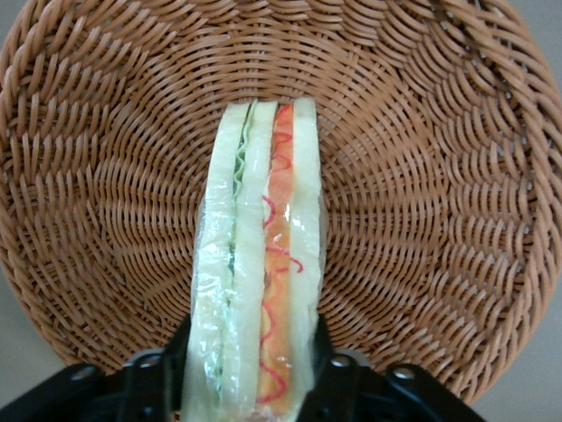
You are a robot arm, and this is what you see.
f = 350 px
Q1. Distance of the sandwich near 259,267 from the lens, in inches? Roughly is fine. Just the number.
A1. 5

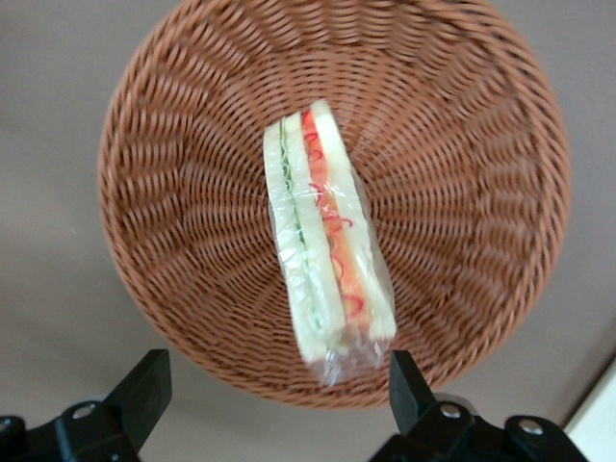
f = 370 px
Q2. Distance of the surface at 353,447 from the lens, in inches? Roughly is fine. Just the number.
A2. 14

